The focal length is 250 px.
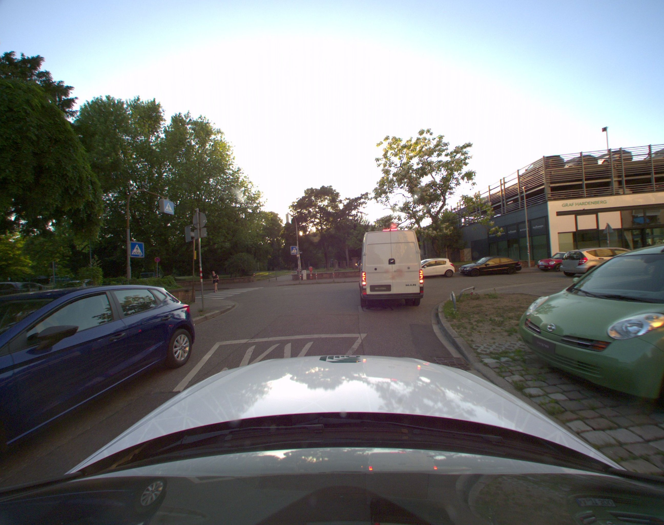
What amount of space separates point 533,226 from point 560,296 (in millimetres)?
25888

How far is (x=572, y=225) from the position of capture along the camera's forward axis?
71.0ft

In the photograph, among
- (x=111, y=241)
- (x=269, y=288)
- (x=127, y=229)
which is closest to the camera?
(x=127, y=229)

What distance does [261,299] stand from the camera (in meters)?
12.7

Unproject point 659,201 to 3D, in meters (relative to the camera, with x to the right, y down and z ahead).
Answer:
(27.06, -4.92, 20.80)

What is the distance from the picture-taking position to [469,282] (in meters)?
14.3

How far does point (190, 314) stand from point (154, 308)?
725mm

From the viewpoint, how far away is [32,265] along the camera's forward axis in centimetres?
3089

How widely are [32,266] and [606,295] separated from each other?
49.9 meters

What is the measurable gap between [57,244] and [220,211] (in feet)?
63.7

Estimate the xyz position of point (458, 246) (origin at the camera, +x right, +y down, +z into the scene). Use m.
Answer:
(15.56, -1.85, 31.80)

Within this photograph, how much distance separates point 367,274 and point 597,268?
512 cm

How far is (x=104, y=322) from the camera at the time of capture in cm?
284

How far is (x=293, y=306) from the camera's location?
937cm

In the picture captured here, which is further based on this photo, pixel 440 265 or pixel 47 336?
pixel 440 265

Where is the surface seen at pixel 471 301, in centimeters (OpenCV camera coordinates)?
(442, 132, 816)

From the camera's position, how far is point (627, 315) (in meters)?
2.56

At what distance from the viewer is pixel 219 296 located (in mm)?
15972

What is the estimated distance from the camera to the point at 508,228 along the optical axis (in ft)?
89.1

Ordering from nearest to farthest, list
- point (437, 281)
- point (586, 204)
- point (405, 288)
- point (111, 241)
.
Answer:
point (405, 288)
point (437, 281)
point (586, 204)
point (111, 241)

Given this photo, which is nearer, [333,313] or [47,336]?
[47,336]

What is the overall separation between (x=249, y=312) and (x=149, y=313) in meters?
5.33

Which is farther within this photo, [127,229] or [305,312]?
[127,229]
